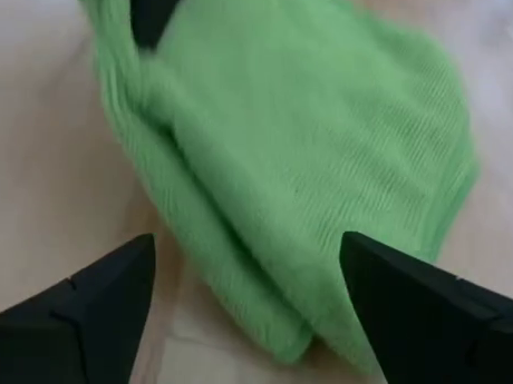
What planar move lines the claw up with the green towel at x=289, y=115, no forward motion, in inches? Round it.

right by 1; up by 1

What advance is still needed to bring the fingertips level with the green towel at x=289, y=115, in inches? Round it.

3

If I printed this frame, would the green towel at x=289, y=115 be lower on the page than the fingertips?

no

